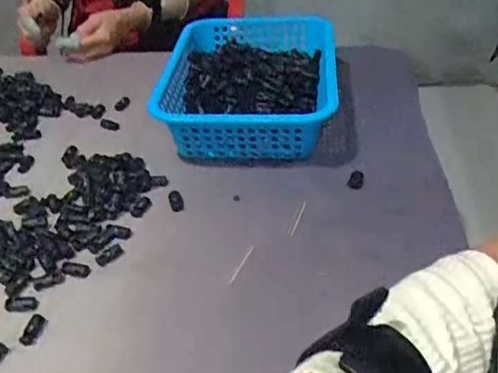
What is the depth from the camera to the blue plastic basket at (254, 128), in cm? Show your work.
Opposite edges: (149, 97), (338, 96)
Actual size parallel to the image plane ≈ 25.1 cm
Size in pixels = √((338 − 149)² + (97 − 96)²) = 189 px
Focal length ≈ 560 px
Distance from the camera = focal length × actual size / size in pixels = 560 × 25.1 / 189 = 74.4 cm
